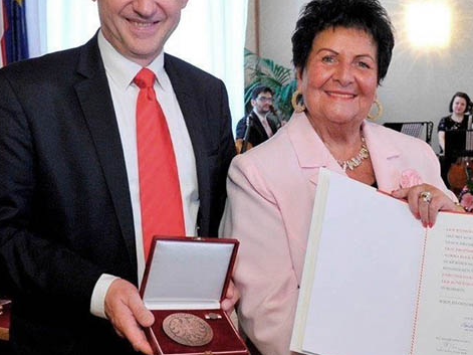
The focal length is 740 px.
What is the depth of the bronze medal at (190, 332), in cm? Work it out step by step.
Edge pixels: (161, 323), (213, 336)
True size ≈ 10.0 cm
Apparent size = √((213 − 161)² + (336 − 323)²) = 54 px
Depth = focal length × true size / apparent size = 740 × 10.0 / 54 = 137.0 cm
